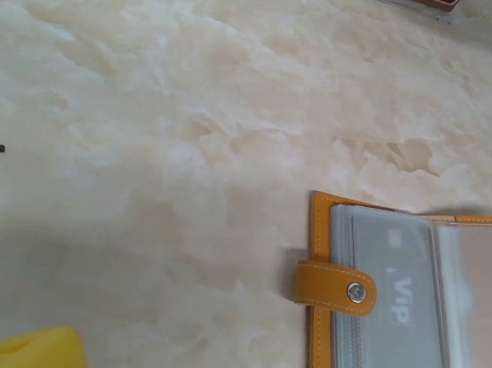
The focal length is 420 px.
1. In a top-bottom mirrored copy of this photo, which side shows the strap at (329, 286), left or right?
right
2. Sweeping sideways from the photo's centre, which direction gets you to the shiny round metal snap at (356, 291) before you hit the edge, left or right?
right
